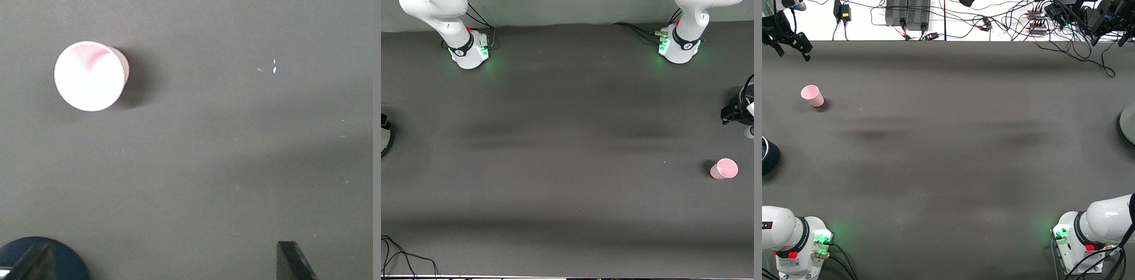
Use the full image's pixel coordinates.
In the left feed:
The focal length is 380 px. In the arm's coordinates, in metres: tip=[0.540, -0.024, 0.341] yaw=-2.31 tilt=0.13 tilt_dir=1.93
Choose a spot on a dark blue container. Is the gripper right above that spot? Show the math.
Dark blue container: pixel (75, 279)
Where the gripper would land: (199, 116)
Gap right in the image ≈ -0.175 m
Gap up in the image ≈ -0.226 m
Image right, in the arm's axes = (cos(yaw), sin(yaw)) = (cos(-2.31), sin(-2.31)) = (-0.674, -0.739)
Image up, in the arm's axes = (-sin(yaw), cos(yaw)) = (0.739, -0.674)
Move = gap right × image right + gap up × image up = -0.175 × (-0.674, -0.739) + (-0.226) × (0.739, -0.674) = (-0.049, 0.282) m
Target = tip + move = (0.540, -0.024) + (-0.049, 0.282) = (0.491, 0.258) m
Length of the move = √((-0.049)² + 0.282²) = 0.286 m
Lined up (within 0.02 m)? 0.286 ≥ 0.02, so no
